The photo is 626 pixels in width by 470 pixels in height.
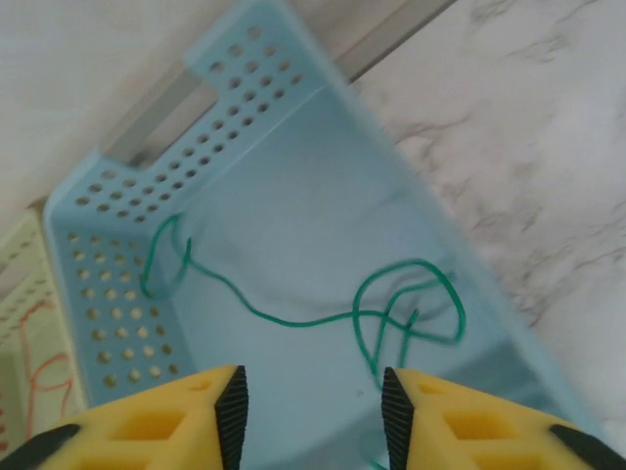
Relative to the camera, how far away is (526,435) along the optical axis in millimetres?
61

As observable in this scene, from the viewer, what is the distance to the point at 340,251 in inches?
9.65

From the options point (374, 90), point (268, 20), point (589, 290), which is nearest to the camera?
point (589, 290)

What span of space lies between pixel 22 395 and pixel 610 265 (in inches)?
18.54

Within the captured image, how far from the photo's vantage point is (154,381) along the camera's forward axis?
24.7 centimetres

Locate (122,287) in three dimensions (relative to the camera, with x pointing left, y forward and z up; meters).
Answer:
(0.134, 0.271, -0.035)

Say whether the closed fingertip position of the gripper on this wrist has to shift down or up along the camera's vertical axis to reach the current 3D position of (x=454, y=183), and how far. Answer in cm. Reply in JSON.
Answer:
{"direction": "up", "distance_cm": 6.7}

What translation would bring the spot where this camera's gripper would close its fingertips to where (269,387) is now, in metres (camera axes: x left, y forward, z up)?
(0.029, 0.158, -0.062)

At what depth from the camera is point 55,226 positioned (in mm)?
256

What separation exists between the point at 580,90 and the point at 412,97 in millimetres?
90

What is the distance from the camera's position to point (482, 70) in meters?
0.227

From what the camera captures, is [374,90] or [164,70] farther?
[374,90]

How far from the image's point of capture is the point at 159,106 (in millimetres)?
235

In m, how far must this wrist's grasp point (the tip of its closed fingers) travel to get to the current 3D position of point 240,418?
0.019

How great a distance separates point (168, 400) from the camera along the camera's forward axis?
0.237 feet

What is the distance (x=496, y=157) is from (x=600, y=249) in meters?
0.069

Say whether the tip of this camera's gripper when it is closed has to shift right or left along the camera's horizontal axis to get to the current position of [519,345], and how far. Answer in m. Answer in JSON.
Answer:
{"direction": "right", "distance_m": 0.067}

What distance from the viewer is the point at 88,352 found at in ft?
0.733

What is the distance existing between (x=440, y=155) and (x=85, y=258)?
9.49 inches

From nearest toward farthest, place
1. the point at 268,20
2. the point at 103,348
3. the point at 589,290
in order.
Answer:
the point at 589,290 < the point at 268,20 < the point at 103,348

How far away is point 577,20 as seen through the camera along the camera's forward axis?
0.686 ft

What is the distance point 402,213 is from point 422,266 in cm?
3.3

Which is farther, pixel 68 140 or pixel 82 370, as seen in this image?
pixel 68 140

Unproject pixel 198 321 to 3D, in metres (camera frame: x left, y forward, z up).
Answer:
(0.085, 0.286, -0.062)

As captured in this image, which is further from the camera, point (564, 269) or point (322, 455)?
point (322, 455)

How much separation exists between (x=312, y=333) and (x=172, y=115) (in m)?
0.165

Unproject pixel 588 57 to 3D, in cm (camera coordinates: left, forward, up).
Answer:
(-14.6, 20.4, 9.6)
